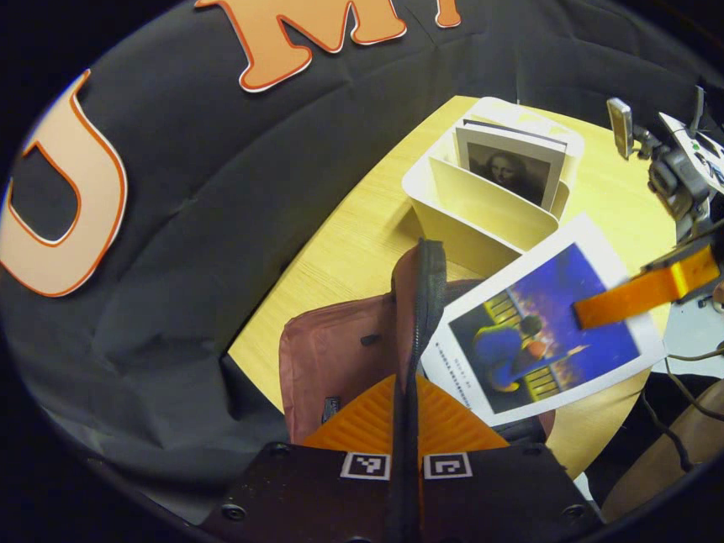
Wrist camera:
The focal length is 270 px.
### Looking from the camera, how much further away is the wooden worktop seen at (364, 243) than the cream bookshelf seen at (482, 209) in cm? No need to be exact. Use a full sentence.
The wooden worktop seen at (364, 243) sits deeper in the scene than the cream bookshelf seen at (482, 209), by 15 cm.

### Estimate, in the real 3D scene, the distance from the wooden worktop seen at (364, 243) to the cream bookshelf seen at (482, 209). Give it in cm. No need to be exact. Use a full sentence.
The Euclidean distance from the wooden worktop seen at (364, 243) to the cream bookshelf seen at (482, 209) measures 26 cm.

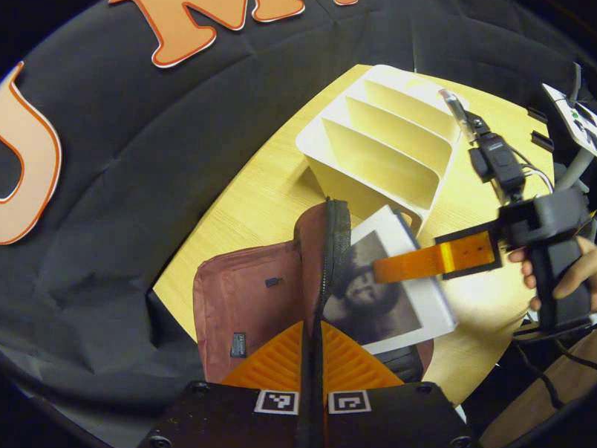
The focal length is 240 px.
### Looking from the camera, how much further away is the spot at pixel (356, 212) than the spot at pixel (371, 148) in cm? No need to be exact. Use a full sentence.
The spot at pixel (356, 212) sits deeper in the scene than the spot at pixel (371, 148), by 7 cm.

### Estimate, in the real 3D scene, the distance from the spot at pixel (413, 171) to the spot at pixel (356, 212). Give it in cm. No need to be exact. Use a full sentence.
The Euclidean distance from the spot at pixel (413, 171) to the spot at pixel (356, 212) measures 15 cm.

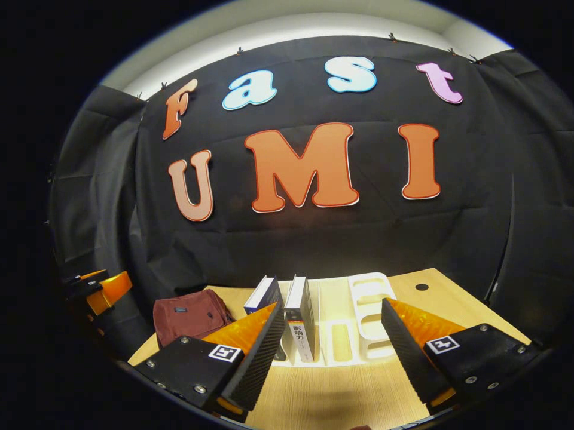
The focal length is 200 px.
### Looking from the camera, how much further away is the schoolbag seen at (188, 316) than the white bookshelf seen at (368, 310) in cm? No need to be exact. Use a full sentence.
The schoolbag seen at (188, 316) sits deeper in the scene than the white bookshelf seen at (368, 310), by 14 cm.

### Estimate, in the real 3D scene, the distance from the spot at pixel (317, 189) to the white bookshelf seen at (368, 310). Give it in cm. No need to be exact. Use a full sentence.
The Euclidean distance from the spot at pixel (317, 189) to the white bookshelf seen at (368, 310) measures 45 cm.

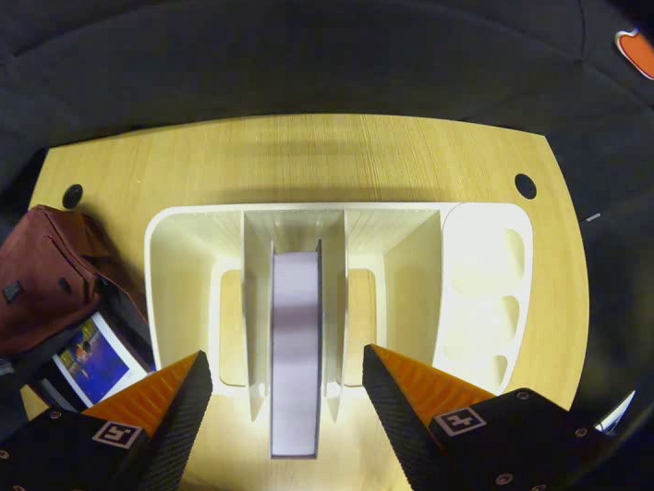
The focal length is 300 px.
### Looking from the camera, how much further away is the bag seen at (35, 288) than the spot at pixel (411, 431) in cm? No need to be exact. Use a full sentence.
The bag seen at (35, 288) sits deeper in the scene than the spot at pixel (411, 431), by 17 cm.

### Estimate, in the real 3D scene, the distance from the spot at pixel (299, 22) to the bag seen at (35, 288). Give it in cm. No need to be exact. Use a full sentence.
The Euclidean distance from the spot at pixel (299, 22) to the bag seen at (35, 288) measures 49 cm.

